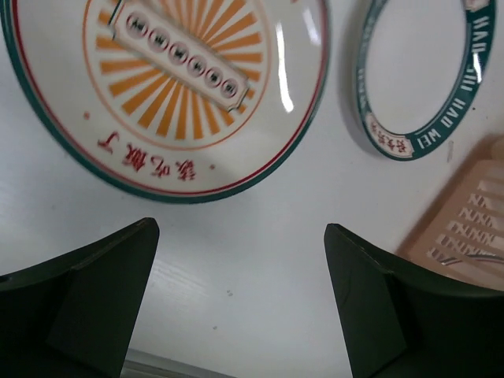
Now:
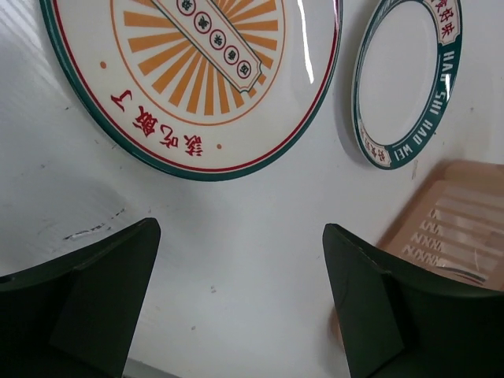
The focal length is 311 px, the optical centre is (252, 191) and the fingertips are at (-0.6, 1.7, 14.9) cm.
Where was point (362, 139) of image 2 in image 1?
[373, 135]
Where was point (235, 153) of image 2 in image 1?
[229, 171]
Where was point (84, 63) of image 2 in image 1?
[68, 119]
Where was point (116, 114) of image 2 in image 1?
[104, 157]
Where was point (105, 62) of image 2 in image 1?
[88, 112]
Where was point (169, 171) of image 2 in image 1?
[163, 199]
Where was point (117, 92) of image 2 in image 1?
[104, 137]
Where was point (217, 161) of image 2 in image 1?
[212, 182]
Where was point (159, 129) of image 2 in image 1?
[150, 161]
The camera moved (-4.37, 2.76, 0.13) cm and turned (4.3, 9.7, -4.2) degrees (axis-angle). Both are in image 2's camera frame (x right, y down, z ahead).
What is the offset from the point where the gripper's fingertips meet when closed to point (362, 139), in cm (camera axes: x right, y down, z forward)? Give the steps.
Same point in image 1: (373, 135)
Lens distortion: small
Without the rotation = (373, 135) rotated by (-4.3, -9.7, 4.2) degrees = (317, 168)
Parallax in x = 317 − 362 = -45 px
Pixels from centre = 317 − 252 = 65 px
Depth = (focal length × move right − pixels from centre × move ahead) / parallax = (311 × (-4.37) − 65 × 0.13) / (-45) = (-1359.07 − 8.45) / (-45) = -1367.52 / (-45) = 30.4 cm
Right of the camera = (x − centre x) × depth / focal length = (362 − 252) × 30.4 / 311 = 10.8 cm
Down from the camera = (y − centre y) × depth / focal length = (139 − 191) × 30.4 / 311 = -5.1 cm
Offset = (right, down, depth) − fingertips = (10.8, -5.1, 30.4) − (-0.6, 1.7, 14.9) = (11.4, -6.8, 15.5) cm
Between the fingers? no
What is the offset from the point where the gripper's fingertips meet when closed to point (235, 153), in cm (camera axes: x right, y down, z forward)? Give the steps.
Same point in image 1: (229, 171)
Lens distortion: small
Without the rotation = (229, 171) rotated by (-4.3, -9.7, 4.2) degrees = (176, 191)
Parallax in x = 176 − 235 = -59 px
Pixels from centre = 176 − 252 = -76 px
Depth = (focal length × move right − pixels from centre × move ahead) / parallax = (311 × (-4.37) − (-76) × 0.13) / (-59) = (-1359.07 − (-9.88)) / (-59) = -1349.19 / (-59) = 22.9 cm
Right of the camera = (x − centre x) × depth / focal length = (235 − 252) × 22.9 / 311 = -1.3 cm
Down from the camera = (y − centre y) × depth / focal length = (153 − 191) × 22.9 / 311 = -2.8 cm
Offset = (right, down, depth) − fingertips = (-1.3, -2.8, 22.9) − (-0.6, 1.7, 14.9) = (-0.7, -4.5, 8.0) cm
Between the fingers? no
